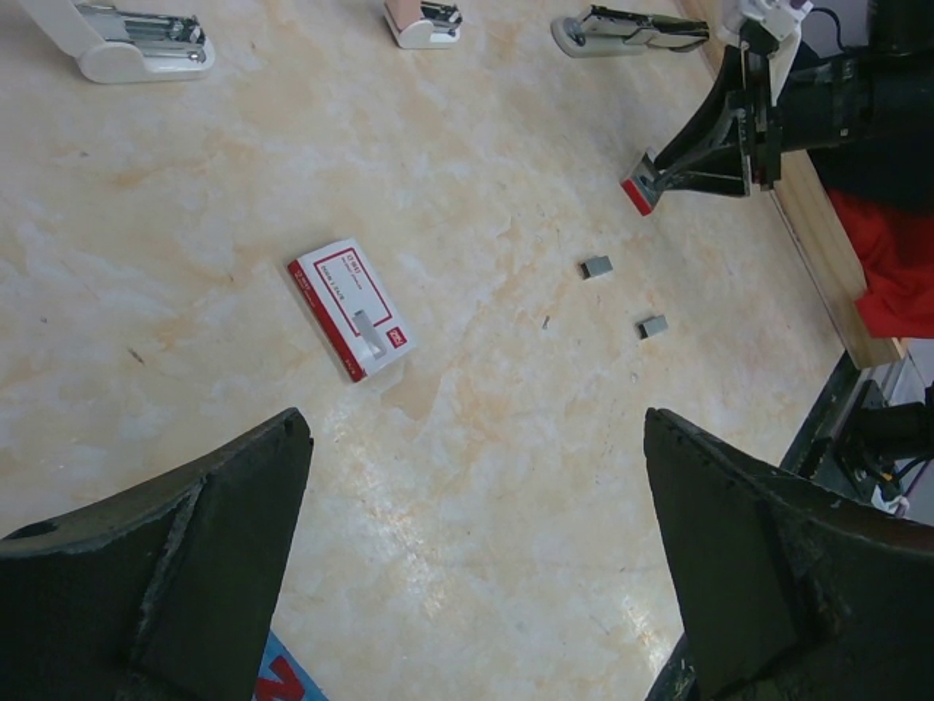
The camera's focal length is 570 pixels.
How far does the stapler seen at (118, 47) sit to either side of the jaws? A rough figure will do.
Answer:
left: 0.16 m
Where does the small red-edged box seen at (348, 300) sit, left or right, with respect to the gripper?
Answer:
left
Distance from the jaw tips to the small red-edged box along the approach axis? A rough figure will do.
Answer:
0.13 m
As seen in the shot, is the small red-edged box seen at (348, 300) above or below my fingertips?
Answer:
above
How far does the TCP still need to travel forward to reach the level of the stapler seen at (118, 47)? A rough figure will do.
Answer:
0.18 m
